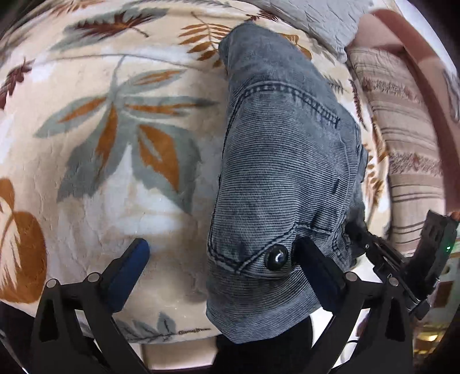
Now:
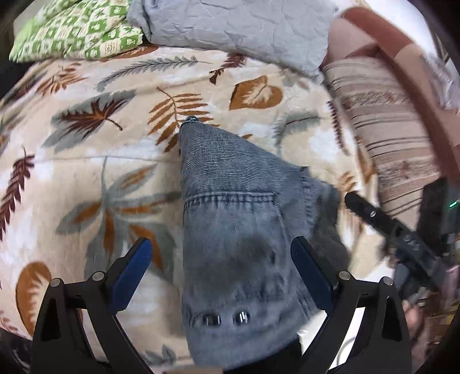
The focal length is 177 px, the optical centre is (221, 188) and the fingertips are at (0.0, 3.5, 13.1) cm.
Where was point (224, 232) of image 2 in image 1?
[302, 132]
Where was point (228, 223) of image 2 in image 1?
[304, 124]
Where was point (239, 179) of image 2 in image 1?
[312, 86]
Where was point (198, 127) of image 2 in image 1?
[261, 29]
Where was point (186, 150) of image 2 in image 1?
[246, 43]
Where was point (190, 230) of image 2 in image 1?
[258, 119]
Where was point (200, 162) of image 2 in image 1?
[269, 54]
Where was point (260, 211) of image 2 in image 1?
[327, 128]
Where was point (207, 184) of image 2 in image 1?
[282, 74]
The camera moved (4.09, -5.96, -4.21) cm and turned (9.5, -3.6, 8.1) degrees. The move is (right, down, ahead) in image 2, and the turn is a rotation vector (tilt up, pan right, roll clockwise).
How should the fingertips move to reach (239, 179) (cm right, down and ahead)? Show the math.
In image 1: (312, 86)
Lens distortion: too large to triangulate
Depth by eye ≈ 15.4 cm
Right of the camera = (x − centre x) × depth / focal length = (239 − 221) × 15.4 / 177 = 1.6 cm
Down from the camera = (y − centre y) × depth / focal length = (179 − 188) × 15.4 / 177 = -0.8 cm
Offset = (right, down, depth) − fingertips = (1.6, -0.8, 15.4) − (0.0, 3.5, 13.1) = (1.6, -4.3, 2.3) cm
Between the fingers? no
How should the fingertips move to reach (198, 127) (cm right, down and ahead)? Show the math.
In image 1: (261, 29)
Lens distortion: too large to triangulate
Depth by eye ≈ 17.5 cm
Right of the camera ≈ -2.4 cm
Down from the camera ≈ -6.4 cm
Offset = (right, down, depth) − fingertips = (-2.4, -6.4, 17.5) − (0.0, 3.5, 13.1) = (-2.4, -9.9, 4.4) cm
Between the fingers? no
